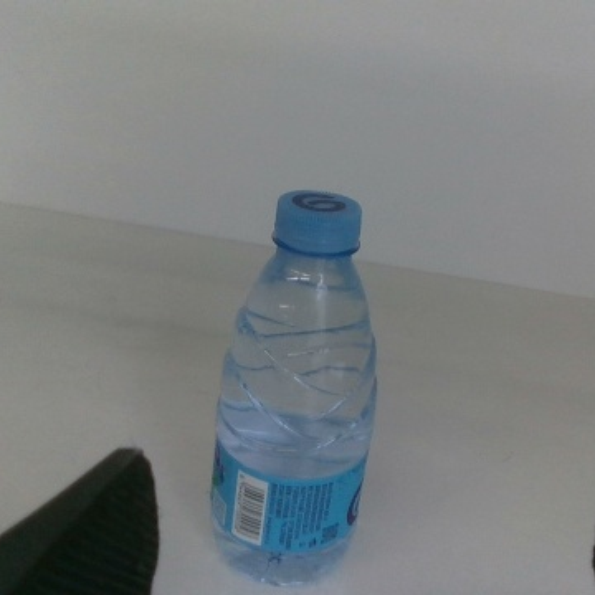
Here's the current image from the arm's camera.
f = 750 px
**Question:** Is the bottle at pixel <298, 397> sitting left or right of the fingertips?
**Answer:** left

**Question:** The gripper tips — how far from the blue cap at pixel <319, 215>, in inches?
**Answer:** 6.3 inches

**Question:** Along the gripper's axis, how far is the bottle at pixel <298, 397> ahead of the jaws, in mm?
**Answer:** 146 millimetres

